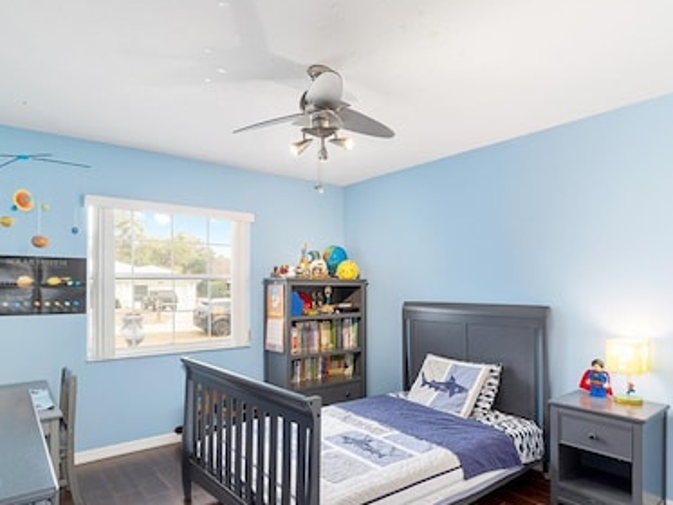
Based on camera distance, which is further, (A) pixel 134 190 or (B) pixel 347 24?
(A) pixel 134 190

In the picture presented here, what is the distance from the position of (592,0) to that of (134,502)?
12.2ft

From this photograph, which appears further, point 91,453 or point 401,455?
point 91,453

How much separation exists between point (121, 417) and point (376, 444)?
236cm

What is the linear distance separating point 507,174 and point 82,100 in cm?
299

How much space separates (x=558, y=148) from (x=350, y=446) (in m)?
2.53

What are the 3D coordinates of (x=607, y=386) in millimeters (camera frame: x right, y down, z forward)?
(1771, 878, 2780)

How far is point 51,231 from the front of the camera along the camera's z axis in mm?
3847

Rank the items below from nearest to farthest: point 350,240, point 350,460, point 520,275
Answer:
1. point 350,460
2. point 520,275
3. point 350,240

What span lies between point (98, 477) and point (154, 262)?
175 centimetres

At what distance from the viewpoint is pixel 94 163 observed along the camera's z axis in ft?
13.2

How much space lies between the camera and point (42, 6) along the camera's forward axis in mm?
2181

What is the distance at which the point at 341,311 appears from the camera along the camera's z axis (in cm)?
490

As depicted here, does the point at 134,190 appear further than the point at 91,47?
Yes

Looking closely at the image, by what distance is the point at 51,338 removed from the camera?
378cm

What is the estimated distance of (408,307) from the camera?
4346mm

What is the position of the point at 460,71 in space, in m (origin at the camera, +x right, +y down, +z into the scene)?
(0.69, -0.97, 2.53)

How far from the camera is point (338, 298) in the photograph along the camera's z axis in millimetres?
5079

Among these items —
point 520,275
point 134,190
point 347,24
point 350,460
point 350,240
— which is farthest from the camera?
point 350,240

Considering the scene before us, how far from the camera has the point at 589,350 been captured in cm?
301

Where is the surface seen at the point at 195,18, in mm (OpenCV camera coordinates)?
(-586, -998, 2190)

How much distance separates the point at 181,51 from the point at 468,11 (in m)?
1.40

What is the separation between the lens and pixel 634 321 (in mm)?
2777
